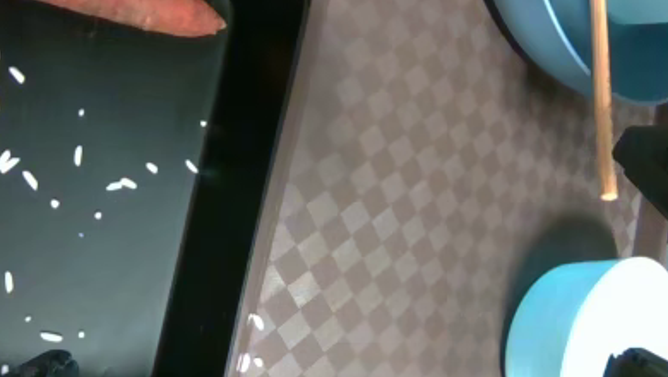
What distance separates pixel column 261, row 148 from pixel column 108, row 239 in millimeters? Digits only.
61
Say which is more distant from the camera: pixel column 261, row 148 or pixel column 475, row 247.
pixel column 475, row 247
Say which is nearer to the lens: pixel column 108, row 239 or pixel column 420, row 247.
pixel column 108, row 239
